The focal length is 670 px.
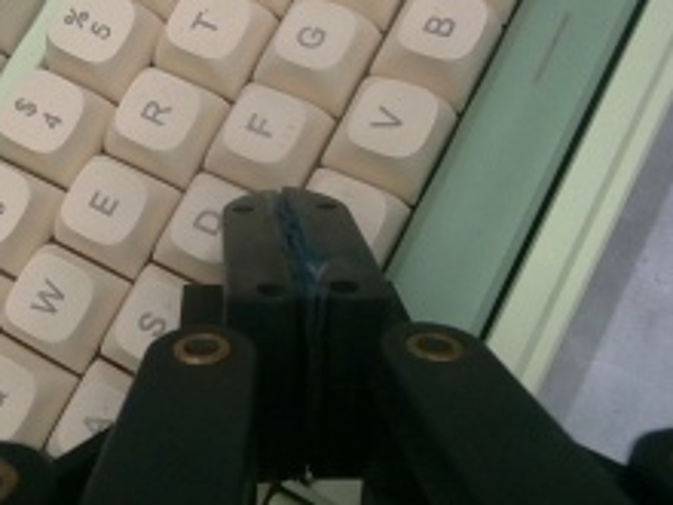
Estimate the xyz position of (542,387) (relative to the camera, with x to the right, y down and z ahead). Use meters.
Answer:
(0.037, 0.025, 0.127)

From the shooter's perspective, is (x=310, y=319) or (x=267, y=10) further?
(x=267, y=10)

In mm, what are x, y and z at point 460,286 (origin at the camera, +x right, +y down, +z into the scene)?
(19, 5, 105)

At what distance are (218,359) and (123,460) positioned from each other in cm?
1.8

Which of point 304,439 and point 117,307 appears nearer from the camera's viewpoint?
point 304,439

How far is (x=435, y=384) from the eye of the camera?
72mm

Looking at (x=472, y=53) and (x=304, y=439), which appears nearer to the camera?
(x=304, y=439)

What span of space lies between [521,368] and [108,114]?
8.3 centimetres

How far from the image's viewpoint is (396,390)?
0.074m

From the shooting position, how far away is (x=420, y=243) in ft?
0.353

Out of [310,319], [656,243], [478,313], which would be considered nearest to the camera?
[310,319]

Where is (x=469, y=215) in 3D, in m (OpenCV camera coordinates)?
(0.020, -0.006, 0.109)

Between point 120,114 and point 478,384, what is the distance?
78 mm

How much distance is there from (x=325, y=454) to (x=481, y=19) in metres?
0.076

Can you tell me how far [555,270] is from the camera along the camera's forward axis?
4.42 inches

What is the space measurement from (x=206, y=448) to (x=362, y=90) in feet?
0.242

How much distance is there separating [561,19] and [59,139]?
87 mm

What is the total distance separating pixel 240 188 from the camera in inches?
4.43

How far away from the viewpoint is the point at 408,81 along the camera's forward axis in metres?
0.116

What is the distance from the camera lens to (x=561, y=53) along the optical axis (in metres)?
0.115

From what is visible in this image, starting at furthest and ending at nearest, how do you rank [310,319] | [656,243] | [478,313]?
[656,243], [478,313], [310,319]

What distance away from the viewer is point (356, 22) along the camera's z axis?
0.388 feet

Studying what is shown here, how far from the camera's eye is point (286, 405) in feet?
0.277
